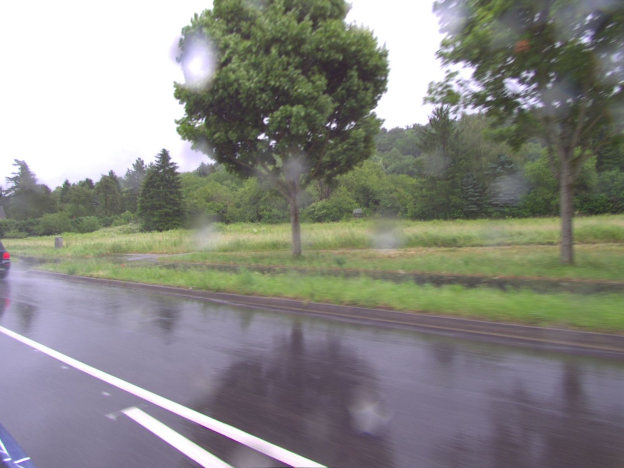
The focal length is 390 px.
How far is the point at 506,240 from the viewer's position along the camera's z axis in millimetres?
21148

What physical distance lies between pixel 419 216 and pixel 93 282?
5204 centimetres

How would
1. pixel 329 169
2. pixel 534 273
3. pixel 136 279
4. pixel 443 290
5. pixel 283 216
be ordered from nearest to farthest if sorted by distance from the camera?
pixel 443 290 < pixel 534 273 < pixel 136 279 < pixel 329 169 < pixel 283 216

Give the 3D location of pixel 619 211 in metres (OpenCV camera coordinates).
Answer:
(37.23, -2.64, 48.55)

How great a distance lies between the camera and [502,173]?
53.5 metres

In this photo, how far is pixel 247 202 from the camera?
7265 cm

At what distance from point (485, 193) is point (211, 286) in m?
53.5

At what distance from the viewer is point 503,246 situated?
59.9 feet

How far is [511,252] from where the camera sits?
16.5m

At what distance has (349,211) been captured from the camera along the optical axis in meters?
71.9

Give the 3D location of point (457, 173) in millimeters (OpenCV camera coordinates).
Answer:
(21223, -8544, 57665)

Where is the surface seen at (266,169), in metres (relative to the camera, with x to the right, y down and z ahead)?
(-1.83, -2.50, 15.52)

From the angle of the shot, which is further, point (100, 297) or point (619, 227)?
point (619, 227)

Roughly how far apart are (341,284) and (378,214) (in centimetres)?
6324

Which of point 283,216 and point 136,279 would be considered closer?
point 136,279

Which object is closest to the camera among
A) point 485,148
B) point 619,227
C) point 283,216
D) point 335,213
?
point 619,227

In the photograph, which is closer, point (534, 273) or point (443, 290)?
point (443, 290)

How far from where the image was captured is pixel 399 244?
2204 cm

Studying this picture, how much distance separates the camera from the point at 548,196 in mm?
50409

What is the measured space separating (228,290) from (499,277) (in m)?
6.65

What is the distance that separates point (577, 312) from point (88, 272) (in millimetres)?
15167

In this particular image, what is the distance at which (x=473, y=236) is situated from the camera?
2172 centimetres

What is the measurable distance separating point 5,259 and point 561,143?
18.8 m
